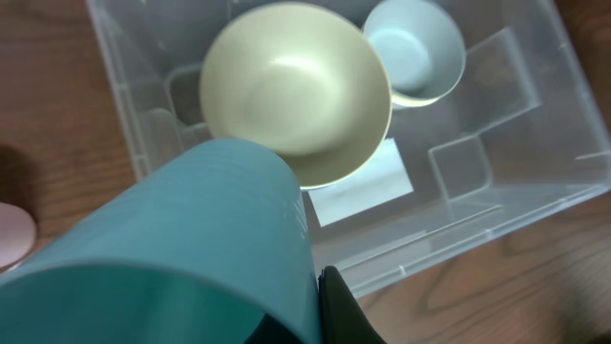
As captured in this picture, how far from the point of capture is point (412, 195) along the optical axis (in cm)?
37.9

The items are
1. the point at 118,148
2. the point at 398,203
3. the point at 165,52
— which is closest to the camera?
the point at 165,52

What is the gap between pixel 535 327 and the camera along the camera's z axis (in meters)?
0.387

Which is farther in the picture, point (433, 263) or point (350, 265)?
point (350, 265)

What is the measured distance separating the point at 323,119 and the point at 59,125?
273 millimetres

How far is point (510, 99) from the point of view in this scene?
0.392 metres

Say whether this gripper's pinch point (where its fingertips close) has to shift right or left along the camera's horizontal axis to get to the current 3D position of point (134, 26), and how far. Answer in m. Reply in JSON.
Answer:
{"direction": "left", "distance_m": 0.131}

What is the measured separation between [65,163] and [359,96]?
306 millimetres

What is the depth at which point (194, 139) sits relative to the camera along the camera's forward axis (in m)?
0.336

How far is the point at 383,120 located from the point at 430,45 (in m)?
0.156

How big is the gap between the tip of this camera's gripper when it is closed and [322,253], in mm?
259

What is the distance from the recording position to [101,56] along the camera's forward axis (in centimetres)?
33.2

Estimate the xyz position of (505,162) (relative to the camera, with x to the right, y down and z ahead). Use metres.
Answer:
(0.263, -0.013, 0.411)

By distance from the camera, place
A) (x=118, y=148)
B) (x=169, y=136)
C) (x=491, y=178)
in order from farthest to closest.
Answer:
(x=491, y=178)
(x=118, y=148)
(x=169, y=136)

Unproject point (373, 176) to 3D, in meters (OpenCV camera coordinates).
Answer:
(0.078, 0.004, 0.369)

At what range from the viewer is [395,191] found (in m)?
0.374

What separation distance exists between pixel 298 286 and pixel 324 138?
0.260 metres

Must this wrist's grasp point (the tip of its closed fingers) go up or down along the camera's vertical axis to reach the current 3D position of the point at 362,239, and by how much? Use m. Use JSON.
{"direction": "down", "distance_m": 0.043}

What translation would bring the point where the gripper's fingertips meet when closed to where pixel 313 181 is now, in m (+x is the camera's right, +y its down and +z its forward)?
(0.006, -0.027, 0.173)

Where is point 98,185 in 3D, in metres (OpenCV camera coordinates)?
(-0.215, 0.013, 0.315)

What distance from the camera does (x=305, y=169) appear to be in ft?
0.971

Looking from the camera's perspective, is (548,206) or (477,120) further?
(477,120)

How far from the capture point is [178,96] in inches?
13.34

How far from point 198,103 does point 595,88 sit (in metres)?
0.564

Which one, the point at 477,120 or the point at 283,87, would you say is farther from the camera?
the point at 477,120

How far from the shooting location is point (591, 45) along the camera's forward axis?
1.536ft

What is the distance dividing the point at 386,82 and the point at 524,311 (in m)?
0.344
